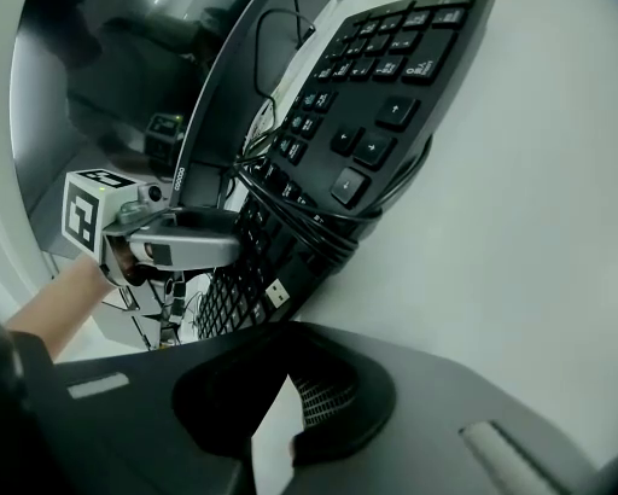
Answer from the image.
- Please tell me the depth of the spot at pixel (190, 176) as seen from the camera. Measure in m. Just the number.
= 0.265
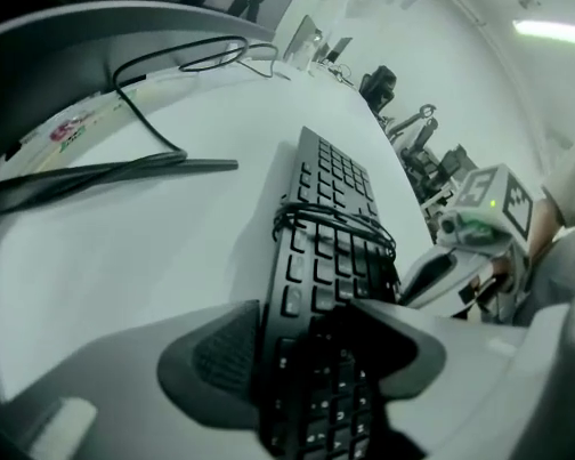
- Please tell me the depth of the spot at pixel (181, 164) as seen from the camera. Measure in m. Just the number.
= 0.126
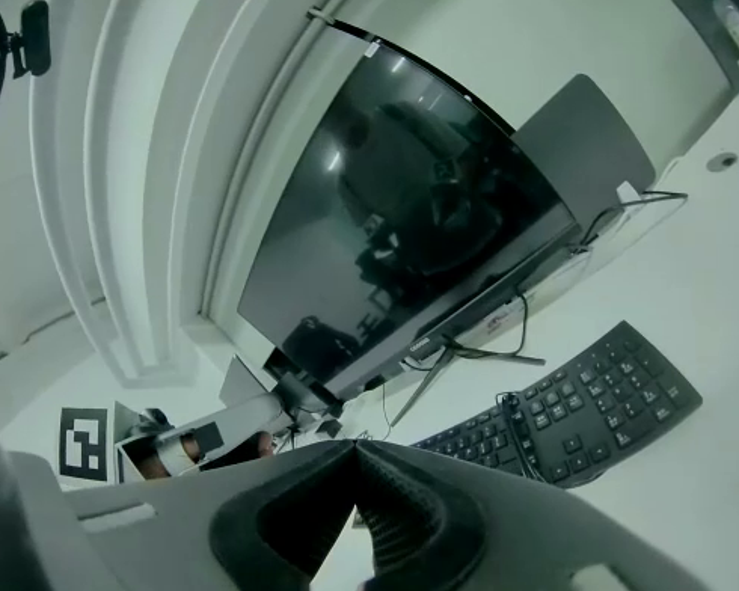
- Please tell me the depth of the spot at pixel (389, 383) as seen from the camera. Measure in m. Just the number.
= 0.642
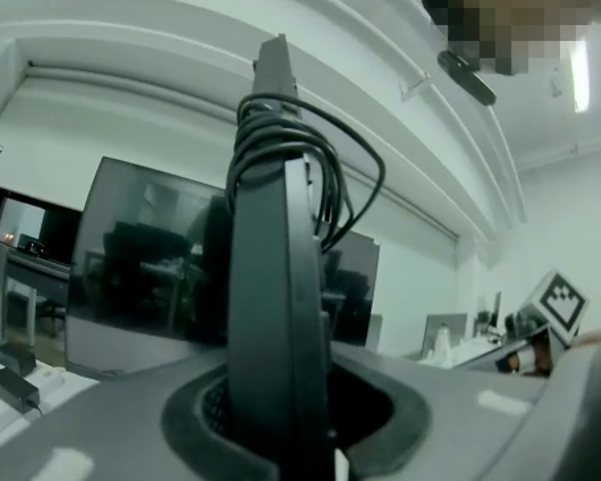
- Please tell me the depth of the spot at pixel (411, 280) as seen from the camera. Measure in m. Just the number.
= 1.323
